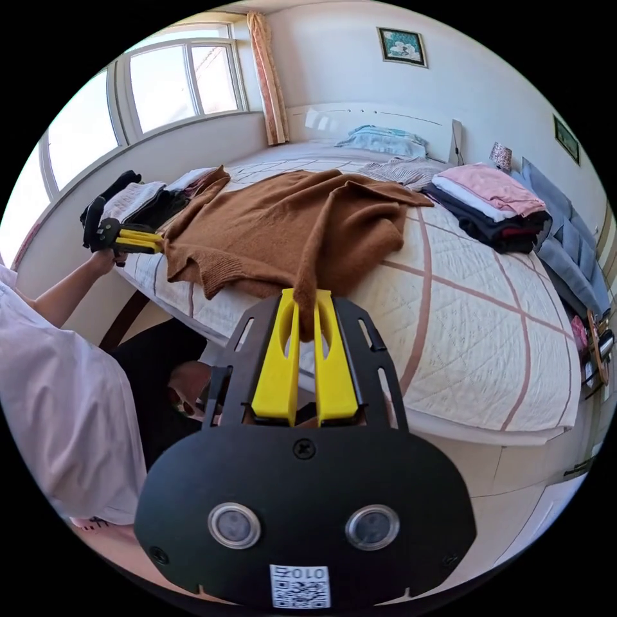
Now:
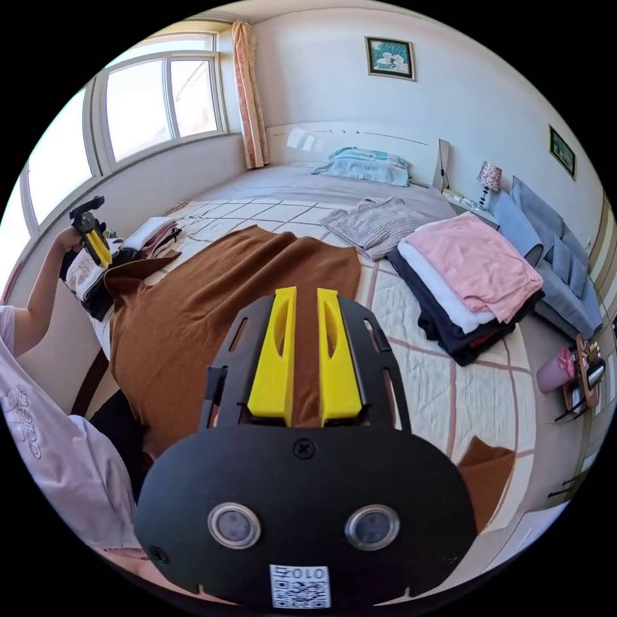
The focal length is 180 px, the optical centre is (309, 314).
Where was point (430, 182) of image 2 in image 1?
[446, 158]
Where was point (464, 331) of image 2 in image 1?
[496, 221]
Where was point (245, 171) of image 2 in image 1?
[267, 146]
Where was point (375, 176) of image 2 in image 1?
[395, 150]
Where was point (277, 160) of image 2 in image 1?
[297, 137]
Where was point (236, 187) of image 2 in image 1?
[264, 156]
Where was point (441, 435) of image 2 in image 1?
[506, 289]
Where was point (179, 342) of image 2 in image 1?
[251, 225]
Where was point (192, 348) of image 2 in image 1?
[267, 225]
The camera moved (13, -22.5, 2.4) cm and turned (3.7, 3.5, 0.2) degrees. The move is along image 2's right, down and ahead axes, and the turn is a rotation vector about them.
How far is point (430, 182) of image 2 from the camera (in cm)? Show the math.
Same point in image 1: (446, 158)
Lens distortion: too large to triangulate
Depth by eye ≈ 126.3 cm
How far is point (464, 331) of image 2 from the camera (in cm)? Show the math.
Same point in image 1: (496, 221)
Lens distortion: too large to triangulate
Depth by eye ≈ 24.5 cm
